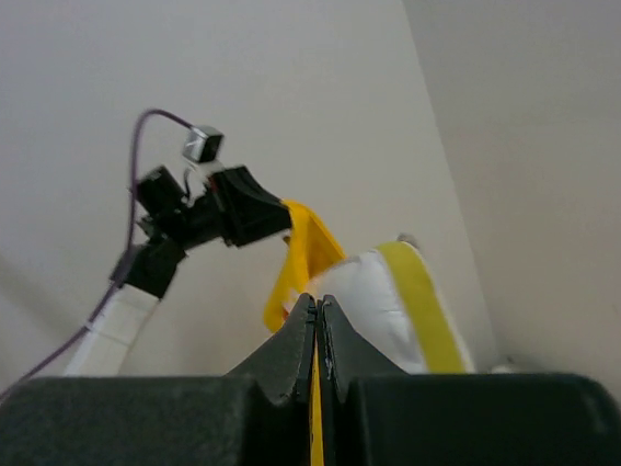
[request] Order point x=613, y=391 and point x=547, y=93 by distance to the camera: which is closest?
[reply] point x=547, y=93
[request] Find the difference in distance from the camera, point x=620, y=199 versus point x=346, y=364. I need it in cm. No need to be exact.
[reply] 58 centimeters
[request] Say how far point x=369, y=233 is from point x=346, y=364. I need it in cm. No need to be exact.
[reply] 90 centimeters
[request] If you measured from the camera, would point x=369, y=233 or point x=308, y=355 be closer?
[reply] point x=308, y=355
